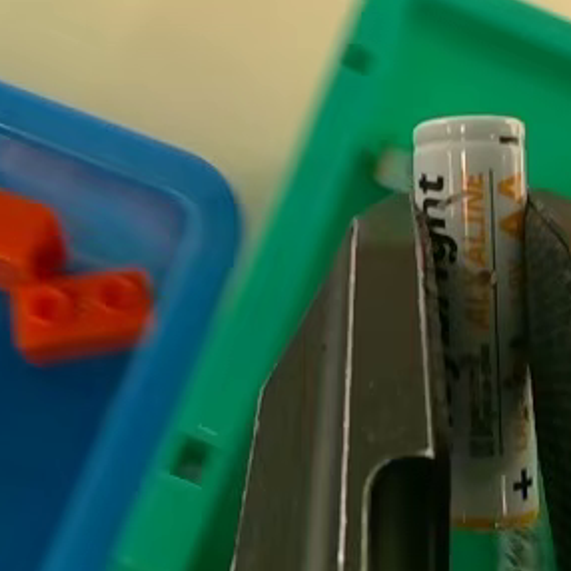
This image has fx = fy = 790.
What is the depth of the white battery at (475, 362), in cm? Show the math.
Actual span ≈ 4.6 cm
Endpoints: (466, 116), (481, 527)
Apparent span = √((481 − 466)² + (527 − 116)²) = 411 px
Depth = focal length × actual span / apparent span = 790 × 4.6 / 411 = 8.8 cm
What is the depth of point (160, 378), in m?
0.157
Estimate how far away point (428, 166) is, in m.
0.092
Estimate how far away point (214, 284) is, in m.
0.168
